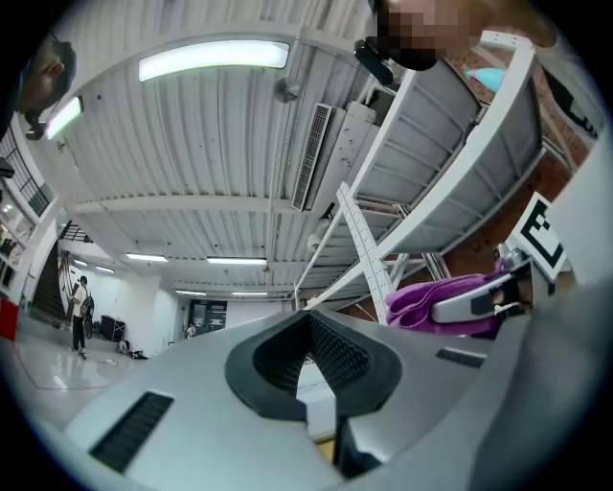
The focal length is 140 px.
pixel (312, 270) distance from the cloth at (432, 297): 68.6 in
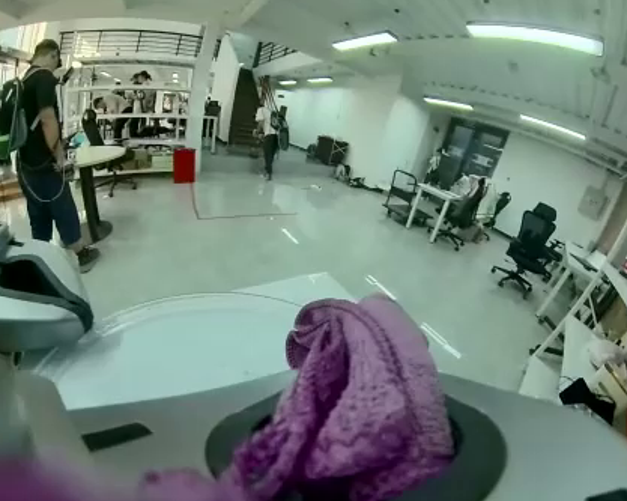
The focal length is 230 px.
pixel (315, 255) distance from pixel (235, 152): 150.0 in
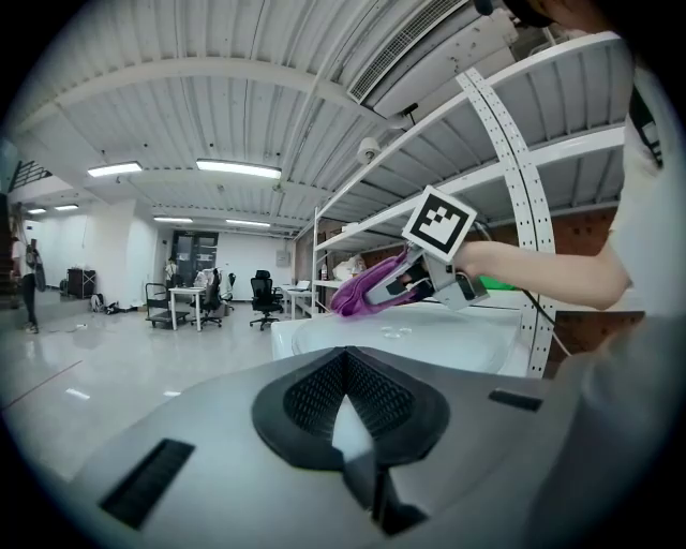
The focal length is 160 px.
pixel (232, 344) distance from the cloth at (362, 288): 110.4 in
